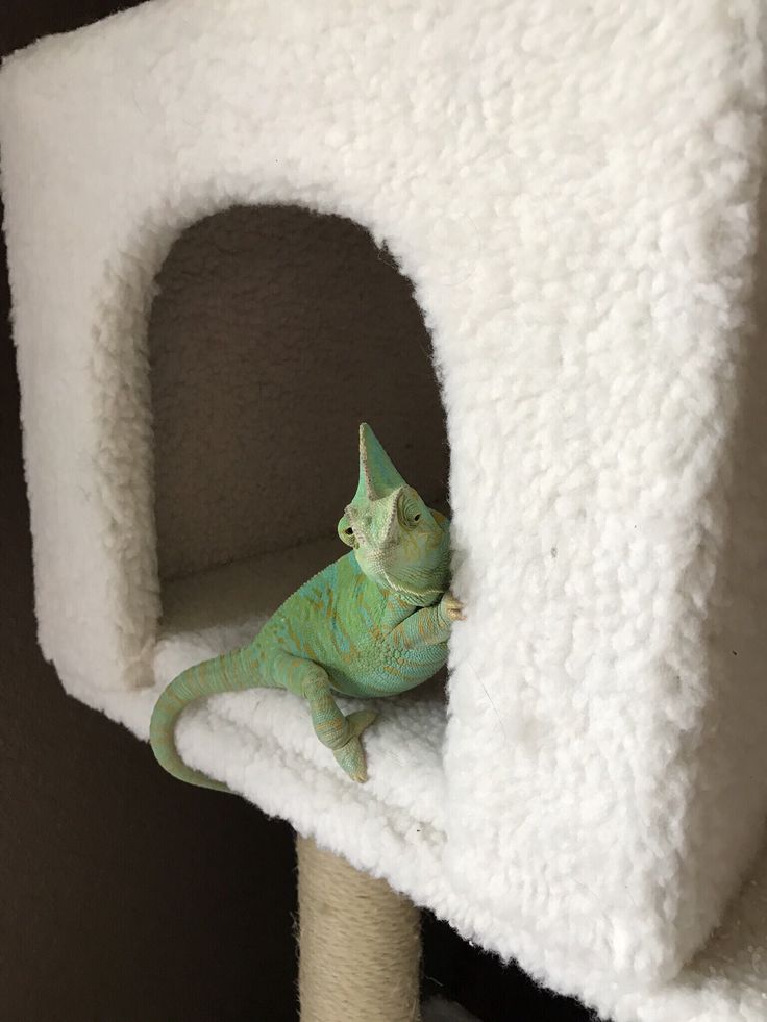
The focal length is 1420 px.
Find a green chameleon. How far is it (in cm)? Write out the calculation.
Position in the image: (343, 623)
Endpoints: (190, 782), (443, 517)
Apparent size = √((443 − 190)² + (782 − 517)²) = 366 px
Actual size ≈ 17.0 cm
Distance = focal length × actual size ÷ apparent size = 1420 × 17.0 ÷ 366 = 66.0 cm
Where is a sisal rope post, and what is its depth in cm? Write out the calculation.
Position in the image: (354, 944)
Endpoints: (311, 840), (381, 1021)
Apparent size = √((381 − 311)² + (1021 − 840)²) = 194 px
Actual size ≈ 11.0 cm
Distance = focal length × actual size ÷ apparent size = 1420 × 11.0 ÷ 194 = 80.5 cm
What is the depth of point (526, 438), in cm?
54.9
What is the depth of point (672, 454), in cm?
51.2
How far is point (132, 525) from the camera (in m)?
0.755
